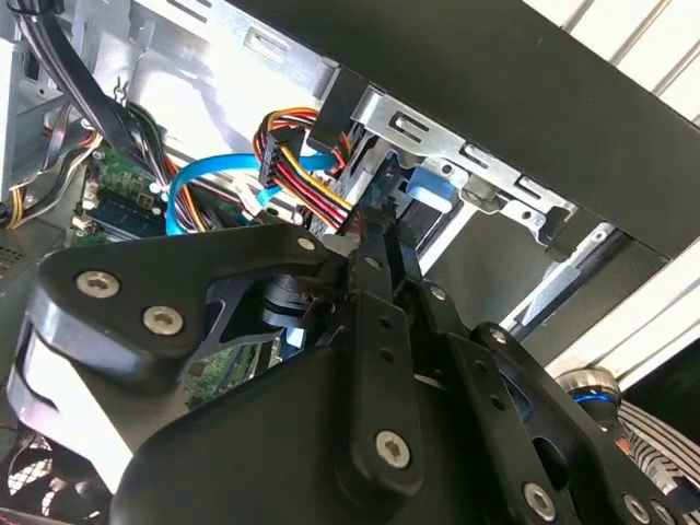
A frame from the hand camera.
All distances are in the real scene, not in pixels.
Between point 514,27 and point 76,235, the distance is 0.35 meters.
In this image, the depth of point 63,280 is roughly 0.07 meters.
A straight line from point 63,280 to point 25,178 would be 0.20 meters long.
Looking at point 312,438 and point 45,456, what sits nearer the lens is point 312,438.
